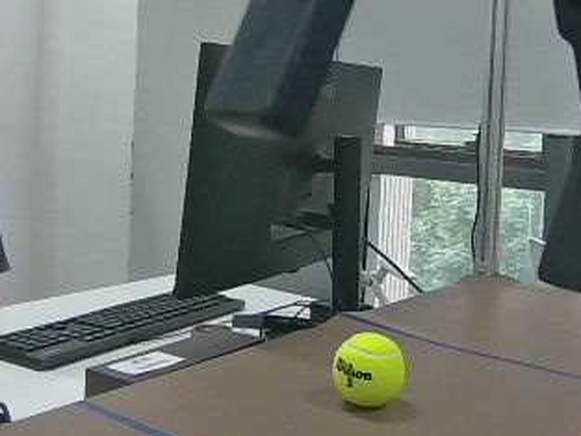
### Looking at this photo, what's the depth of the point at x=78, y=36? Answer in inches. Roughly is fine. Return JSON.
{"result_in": 98}

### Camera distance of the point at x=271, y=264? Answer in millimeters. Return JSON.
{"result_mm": 1236}

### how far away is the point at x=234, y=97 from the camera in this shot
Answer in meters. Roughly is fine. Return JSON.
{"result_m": 0.14}

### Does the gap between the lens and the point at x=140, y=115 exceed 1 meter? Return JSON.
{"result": true}

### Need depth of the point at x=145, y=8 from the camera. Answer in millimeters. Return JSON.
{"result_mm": 2395}

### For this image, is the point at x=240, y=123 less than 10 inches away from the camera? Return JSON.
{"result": true}

